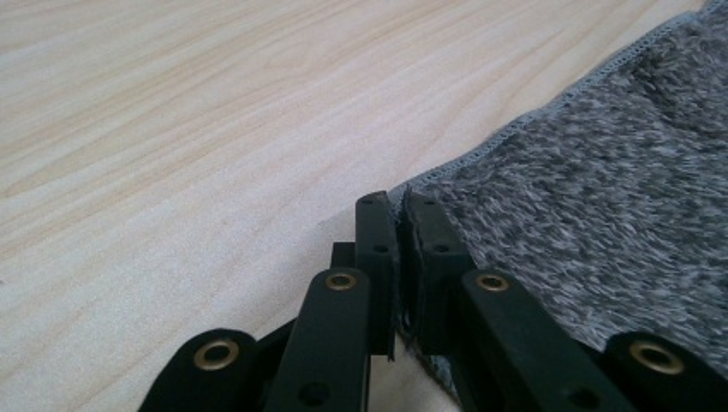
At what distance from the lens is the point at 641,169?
131 mm

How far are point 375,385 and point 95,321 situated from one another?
0.078m

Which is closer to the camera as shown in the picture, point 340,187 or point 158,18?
point 340,187

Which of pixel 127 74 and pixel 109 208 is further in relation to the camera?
pixel 127 74

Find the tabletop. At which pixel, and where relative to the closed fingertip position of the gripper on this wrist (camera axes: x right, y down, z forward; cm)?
[189,129], offset (-7.0, -3.4, 1.6)

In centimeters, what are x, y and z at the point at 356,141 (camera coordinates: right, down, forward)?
(-0.3, -2.3, 13.1)

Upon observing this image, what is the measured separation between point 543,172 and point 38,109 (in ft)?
0.580

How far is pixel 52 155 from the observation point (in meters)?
0.122

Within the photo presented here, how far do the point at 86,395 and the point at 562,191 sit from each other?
150mm

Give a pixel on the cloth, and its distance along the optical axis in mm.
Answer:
(603,196), 125 mm

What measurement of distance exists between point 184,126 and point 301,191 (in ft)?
0.161

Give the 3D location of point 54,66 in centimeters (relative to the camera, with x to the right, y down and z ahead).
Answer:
(-11.5, -5.2, 13.8)

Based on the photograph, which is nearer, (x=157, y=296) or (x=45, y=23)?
(x=157, y=296)

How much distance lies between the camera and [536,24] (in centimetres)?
16.3

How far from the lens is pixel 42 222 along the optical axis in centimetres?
11.2

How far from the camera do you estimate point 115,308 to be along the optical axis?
0.103 m

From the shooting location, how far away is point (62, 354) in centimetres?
9.7

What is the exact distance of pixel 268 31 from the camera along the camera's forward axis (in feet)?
0.497

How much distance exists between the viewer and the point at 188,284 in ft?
0.351
